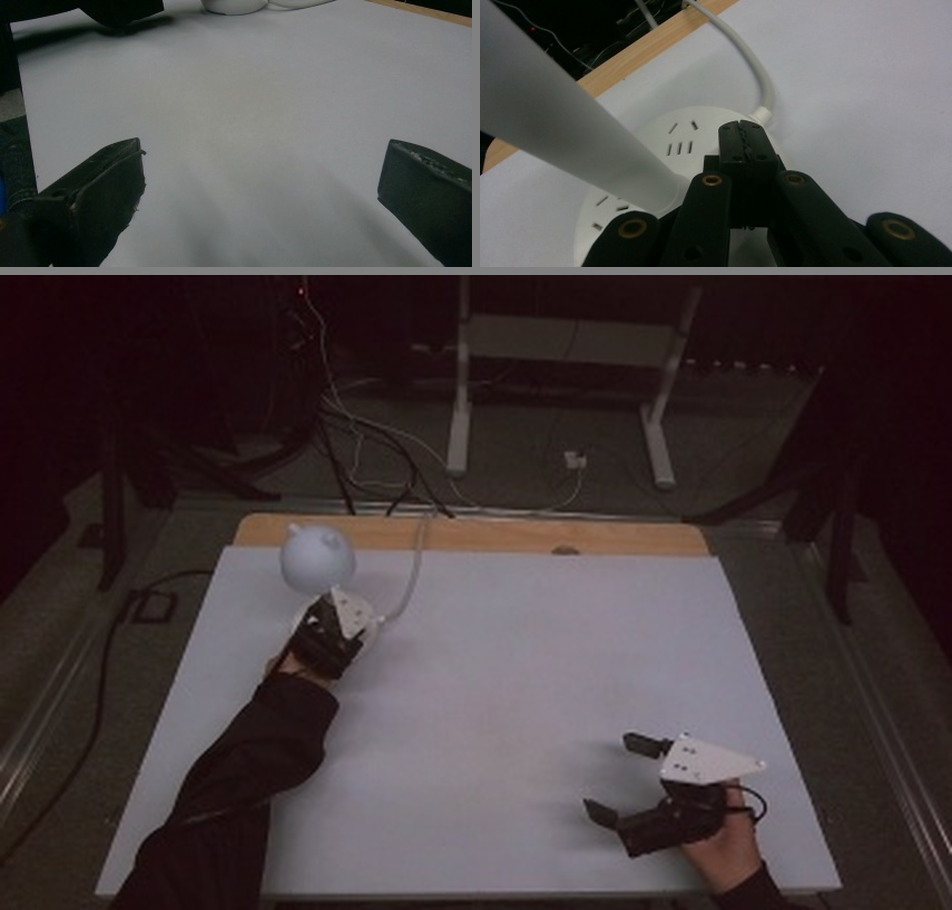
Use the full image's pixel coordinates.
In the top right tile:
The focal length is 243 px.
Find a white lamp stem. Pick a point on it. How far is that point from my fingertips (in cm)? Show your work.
Where the fingertips would meet: pixel (736, 149), depth ≈ 11.4 cm
White lamp stem: pixel (564, 134), depth ≈ 6.3 cm
Ahead = object depth - fingertip depth = 6.3 - 11.4 = -5.1 cm
Right of the fingertips ≈ -5.0 cm
Down from the fingertips ≈ -0.7 cm
Total distance = sqrt(ahead^2 + right^2 + down^2) = sqrt((-5.1)^2 + (-5.0)^2 + (-0.7)^2) = 7.2 cm
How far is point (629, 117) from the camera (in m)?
0.213
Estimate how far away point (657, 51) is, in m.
0.289
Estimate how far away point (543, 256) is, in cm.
16.5
